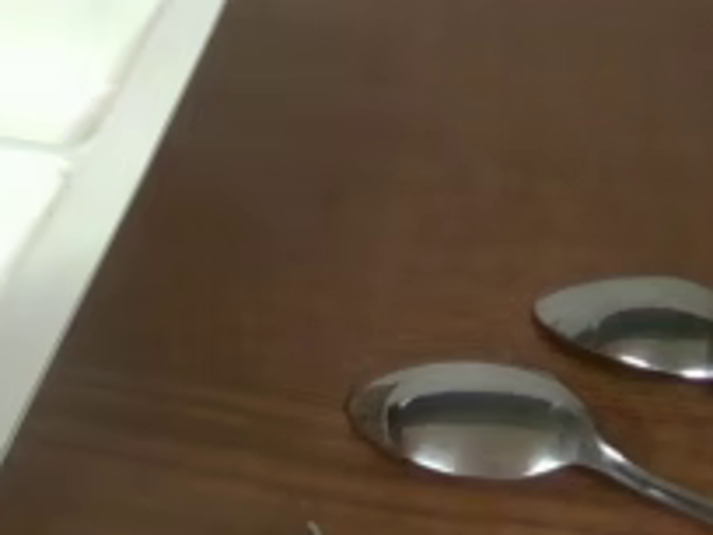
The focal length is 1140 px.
Question: What is the distance between the camera and point (585,473)? Use cm. Leave out the unit.
Answer: 29.2

Question: So how far is point (662,361) from point (585,473)? Use cm. Leave out the unit.
Answer: 4.4

Question: Which one is closer to the lens, point (627,298) or point (651,529), in this image?
Answer: point (651,529)

Question: whats closer to the camera point (599,8) or point (662,361)
Answer: point (662,361)

Question: distance camera point (686,134)
Use cm. Leave out the unit.
Answer: 40.0

Question: What is the distance between the camera and point (410,431)? Use cm. Leave out the unit.
Answer: 29.7

